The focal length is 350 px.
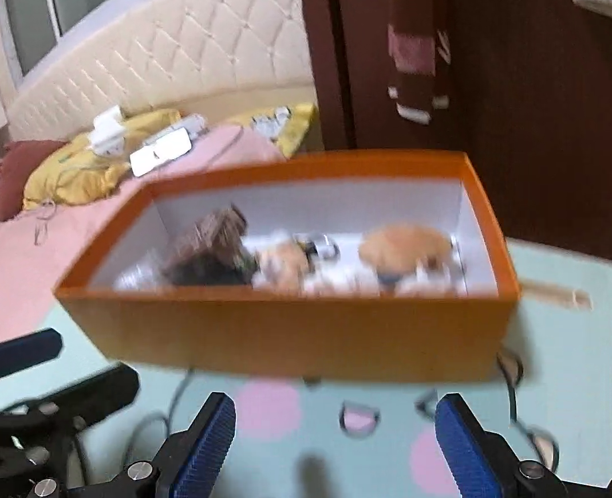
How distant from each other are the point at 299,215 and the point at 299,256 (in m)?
0.047

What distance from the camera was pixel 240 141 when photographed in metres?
0.665

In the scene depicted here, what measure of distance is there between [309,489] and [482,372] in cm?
9.6

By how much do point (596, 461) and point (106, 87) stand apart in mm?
1332

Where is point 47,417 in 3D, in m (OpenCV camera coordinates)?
(-0.090, 0.051, 0.086)

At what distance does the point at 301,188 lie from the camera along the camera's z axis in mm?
234

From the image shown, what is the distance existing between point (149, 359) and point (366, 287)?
0.132 metres

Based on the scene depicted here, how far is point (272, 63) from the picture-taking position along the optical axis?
0.713m

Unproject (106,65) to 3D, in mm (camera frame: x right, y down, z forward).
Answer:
(-638, -614, 886)

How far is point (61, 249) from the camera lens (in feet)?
1.911

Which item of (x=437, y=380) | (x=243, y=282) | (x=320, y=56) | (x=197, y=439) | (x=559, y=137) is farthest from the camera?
(x=320, y=56)

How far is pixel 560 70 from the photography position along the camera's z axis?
17.66 inches

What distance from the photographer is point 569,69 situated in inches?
17.25

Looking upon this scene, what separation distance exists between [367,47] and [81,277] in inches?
25.44

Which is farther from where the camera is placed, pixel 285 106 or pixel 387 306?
pixel 285 106

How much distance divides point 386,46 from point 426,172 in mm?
522

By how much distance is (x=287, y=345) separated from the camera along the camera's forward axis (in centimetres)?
14.5

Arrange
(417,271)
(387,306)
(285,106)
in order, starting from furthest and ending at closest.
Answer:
(285,106) > (417,271) > (387,306)

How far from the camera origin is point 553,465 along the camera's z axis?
105mm

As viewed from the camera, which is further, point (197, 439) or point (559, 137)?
point (559, 137)

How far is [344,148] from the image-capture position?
0.768 meters

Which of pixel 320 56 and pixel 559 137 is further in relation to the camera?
pixel 320 56

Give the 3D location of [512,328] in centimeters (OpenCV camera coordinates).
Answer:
(11.7, 4.1, 17.1)
